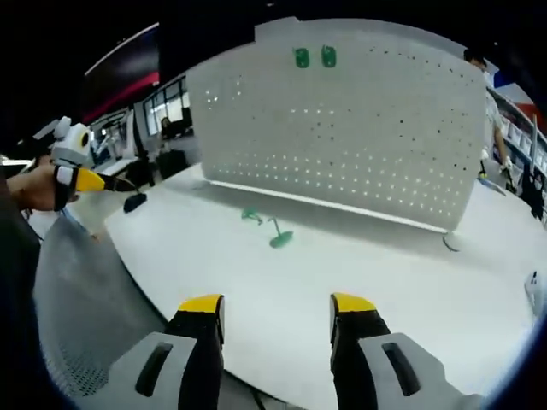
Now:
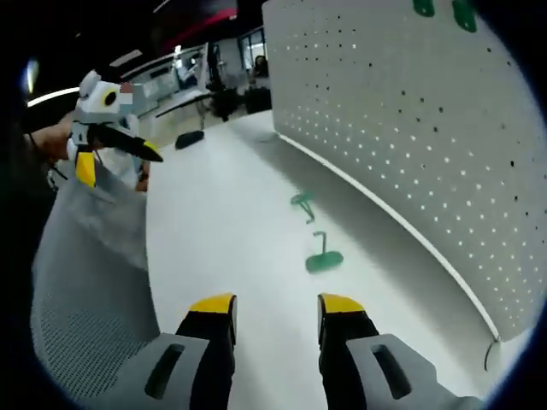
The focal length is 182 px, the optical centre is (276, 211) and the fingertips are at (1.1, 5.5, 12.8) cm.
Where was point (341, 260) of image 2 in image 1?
[294, 235]
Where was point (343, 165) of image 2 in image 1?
[274, 186]
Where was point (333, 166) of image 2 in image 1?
[265, 190]
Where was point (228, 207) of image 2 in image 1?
[195, 235]
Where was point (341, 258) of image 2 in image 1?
[294, 234]
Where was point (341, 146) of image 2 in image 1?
[271, 174]
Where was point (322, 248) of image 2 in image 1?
[277, 231]
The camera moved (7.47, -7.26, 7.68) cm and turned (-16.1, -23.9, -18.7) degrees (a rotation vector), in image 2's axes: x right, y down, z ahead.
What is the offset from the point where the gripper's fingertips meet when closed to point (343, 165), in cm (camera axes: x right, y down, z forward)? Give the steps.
Same point in image 1: (274, 186)
Lens distortion: too large to triangulate
Estimated depth ≈ 30.0 cm
Right of the camera ≈ 11.8 cm
Down from the camera ≈ -8.2 cm
Offset = (right, down, depth) − fingertips = (11.8, -8.2, 30.0) − (1.1, 5.5, 12.8) = (10.7, -13.7, 17.2) cm
Would closing now pinch that exact spot? no
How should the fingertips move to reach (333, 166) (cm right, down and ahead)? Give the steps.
Same point in image 1: (265, 190)
Lens distortion: too large to triangulate
Estimated depth ≈ 33.1 cm
Right of the camera ≈ 11.0 cm
Down from the camera ≈ -8.6 cm
Offset = (right, down, depth) − fingertips = (11.0, -8.6, 33.1) − (1.1, 5.5, 12.8) = (9.9, -14.1, 20.3) cm
Would closing now pinch that exact spot? no
